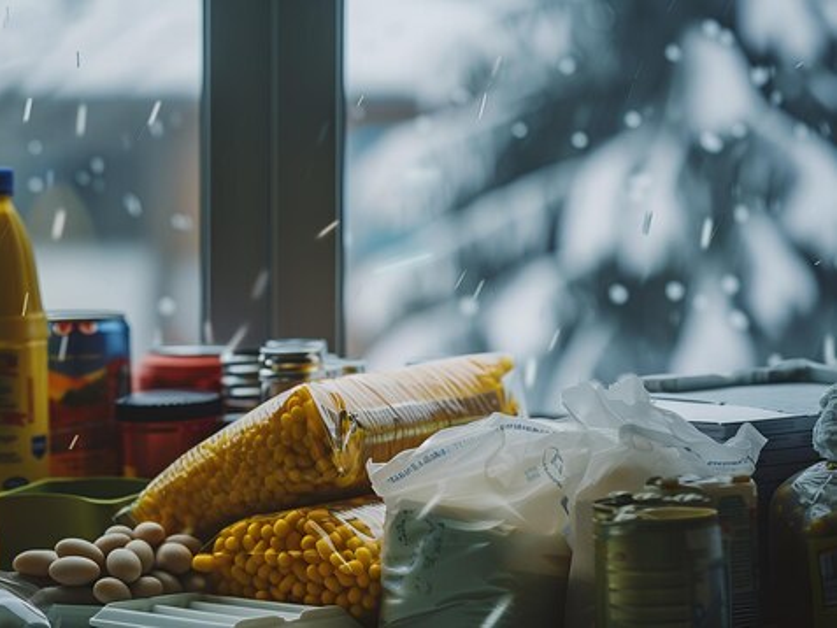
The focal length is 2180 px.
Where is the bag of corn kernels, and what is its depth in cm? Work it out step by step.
Location: (321, 442)
Opposite edges: (121, 516), (511, 365)
Size in pixels = √((511 − 121)² + (516 − 365)²) = 418 px
Actual size ≈ 27.6 cm
Distance = focal length × actual size ÷ size in pixels = 2180 × 27.6 ÷ 418 = 143.9 cm
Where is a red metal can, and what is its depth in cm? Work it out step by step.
Location: (86, 390)
Opposite edges: (83, 476), (88, 311)
Size in pixels = √((88 − 83)² + (476 − 311)²) = 165 px
Actual size ≈ 12.2 cm
Distance = focal length × actual size ÷ size in pixels = 2180 × 12.2 ÷ 165 = 161.2 cm
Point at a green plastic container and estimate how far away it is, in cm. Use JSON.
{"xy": [57, 511], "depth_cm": 151.6}
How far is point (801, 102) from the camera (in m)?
1.713
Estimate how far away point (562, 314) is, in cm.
172.7
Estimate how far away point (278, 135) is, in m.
1.723
